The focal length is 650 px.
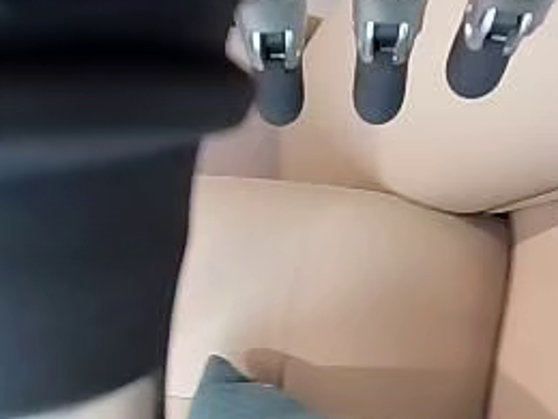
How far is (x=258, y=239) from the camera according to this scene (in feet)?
1.915

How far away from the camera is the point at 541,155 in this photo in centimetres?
44.4

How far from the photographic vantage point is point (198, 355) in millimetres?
573

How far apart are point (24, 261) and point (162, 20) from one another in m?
0.023

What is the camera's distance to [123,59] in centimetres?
5.3

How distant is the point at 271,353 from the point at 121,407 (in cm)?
49.0

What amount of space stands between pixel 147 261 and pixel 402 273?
1.583ft

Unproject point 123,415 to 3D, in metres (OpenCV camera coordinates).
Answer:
(-0.015, 0.020, 0.062)

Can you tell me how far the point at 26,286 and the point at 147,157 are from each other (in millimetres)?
15

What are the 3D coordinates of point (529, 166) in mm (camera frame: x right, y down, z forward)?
(176, -30, 461)

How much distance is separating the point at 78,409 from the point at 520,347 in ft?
1.653

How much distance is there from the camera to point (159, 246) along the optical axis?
2.46 inches

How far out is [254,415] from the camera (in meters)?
0.457

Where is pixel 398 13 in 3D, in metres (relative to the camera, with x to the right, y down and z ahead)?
(0.029, -0.047, 0.161)

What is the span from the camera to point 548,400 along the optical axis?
18.09 inches

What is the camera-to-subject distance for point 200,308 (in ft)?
1.933

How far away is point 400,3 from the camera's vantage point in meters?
0.155
